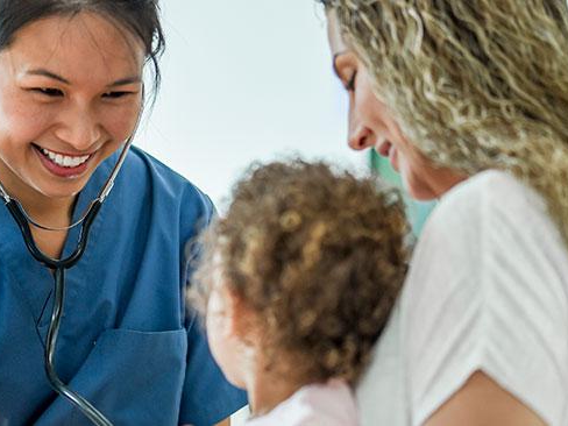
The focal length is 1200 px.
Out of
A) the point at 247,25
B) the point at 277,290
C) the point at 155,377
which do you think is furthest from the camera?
the point at 247,25

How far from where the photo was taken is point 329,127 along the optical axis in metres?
3.26

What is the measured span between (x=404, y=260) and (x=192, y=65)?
7.76ft

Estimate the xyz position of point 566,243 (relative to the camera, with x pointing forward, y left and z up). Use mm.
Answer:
(866, -201, -22)

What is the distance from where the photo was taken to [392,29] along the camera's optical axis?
37.4 inches

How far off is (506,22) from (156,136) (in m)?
2.31

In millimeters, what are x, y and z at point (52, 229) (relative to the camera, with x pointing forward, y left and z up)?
(1584, 307, -22)

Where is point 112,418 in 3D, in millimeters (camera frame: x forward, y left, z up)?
(1537, 221, -264)

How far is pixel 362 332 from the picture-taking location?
914 millimetres

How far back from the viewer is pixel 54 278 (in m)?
1.54

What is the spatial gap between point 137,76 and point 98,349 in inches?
14.2

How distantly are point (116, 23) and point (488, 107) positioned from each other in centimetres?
63

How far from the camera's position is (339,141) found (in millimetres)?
3269

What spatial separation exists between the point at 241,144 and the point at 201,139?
111 millimetres

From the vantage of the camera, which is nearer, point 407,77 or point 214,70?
point 407,77

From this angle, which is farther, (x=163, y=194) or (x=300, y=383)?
(x=163, y=194)

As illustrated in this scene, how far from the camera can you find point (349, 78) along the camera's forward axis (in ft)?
3.30

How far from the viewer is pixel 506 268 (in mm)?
851

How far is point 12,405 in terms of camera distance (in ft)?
4.83

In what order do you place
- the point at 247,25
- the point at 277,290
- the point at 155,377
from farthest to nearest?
1. the point at 247,25
2. the point at 155,377
3. the point at 277,290

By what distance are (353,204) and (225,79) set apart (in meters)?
2.35

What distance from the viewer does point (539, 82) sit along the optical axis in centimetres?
94

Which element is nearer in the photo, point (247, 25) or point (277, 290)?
point (277, 290)
